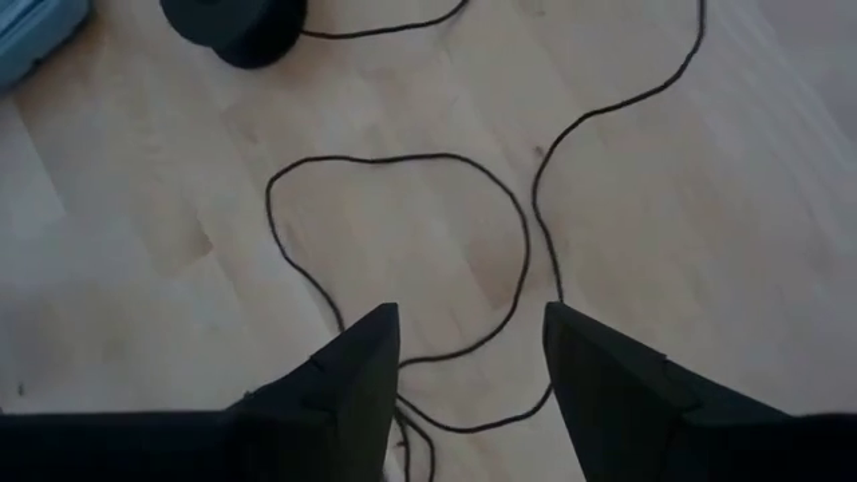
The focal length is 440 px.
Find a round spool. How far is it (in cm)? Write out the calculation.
Pixel: (251, 28)
Opposite edges: (181, 34), (299, 34)
Span in the image = 299 - 181 = 118 px
Actual span ≈ 5.9 cm
Depth = focal length × actual span / span in the image = 440 × 5.9 / 118 = 22.0 cm
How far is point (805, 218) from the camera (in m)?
0.191
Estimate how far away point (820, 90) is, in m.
0.190
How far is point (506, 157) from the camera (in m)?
0.220
